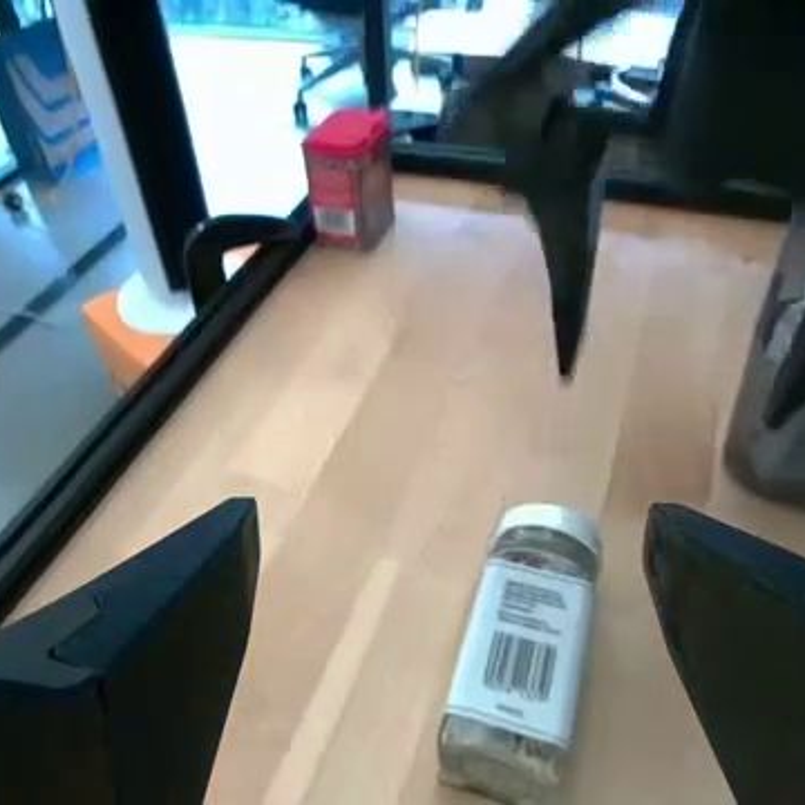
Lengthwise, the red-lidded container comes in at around 9.3 centimetres.
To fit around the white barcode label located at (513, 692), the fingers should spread 4.2 centimetres.
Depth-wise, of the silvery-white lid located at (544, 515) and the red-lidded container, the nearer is the silvery-white lid.
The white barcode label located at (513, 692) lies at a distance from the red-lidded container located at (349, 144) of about 36.0 centimetres.
